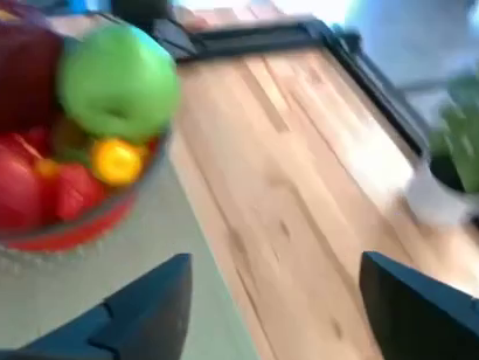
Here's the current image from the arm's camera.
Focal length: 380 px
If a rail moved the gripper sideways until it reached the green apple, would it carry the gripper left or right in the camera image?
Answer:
left
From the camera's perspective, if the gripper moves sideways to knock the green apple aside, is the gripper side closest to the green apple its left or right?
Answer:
left
